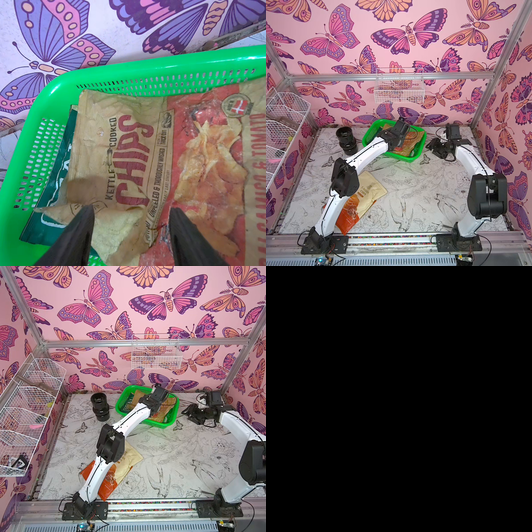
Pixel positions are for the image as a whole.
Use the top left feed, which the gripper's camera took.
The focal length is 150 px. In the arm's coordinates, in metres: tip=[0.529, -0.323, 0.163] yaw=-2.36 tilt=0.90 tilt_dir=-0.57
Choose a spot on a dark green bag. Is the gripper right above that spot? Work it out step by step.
Dark green bag: pixel (54, 184)
Going straight down, the gripper lands at: (152, 207)
Gap right in the image ≈ -0.154 m
Gap up in the image ≈ 0.028 m
Image right, in the arm's axes = (cos(yaw), sin(yaw)) = (cos(-2.36), sin(-2.36)) = (-0.710, -0.704)
Image up, in the arm's axes = (-sin(yaw), cos(yaw)) = (0.704, -0.710)
Move = gap right * image right + gap up * image up = -0.154 * (-0.710, -0.704) + 0.028 * (0.704, -0.710) = (0.129, 0.089) m
Goal = tip + move = (0.529, -0.323) + (0.129, 0.089) = (0.658, -0.234) m
Distance to move = sqrt(0.129^2 + 0.089^2) = 0.157 m
Lined up (within 0.02 m)? 0.157 >= 0.02, so no
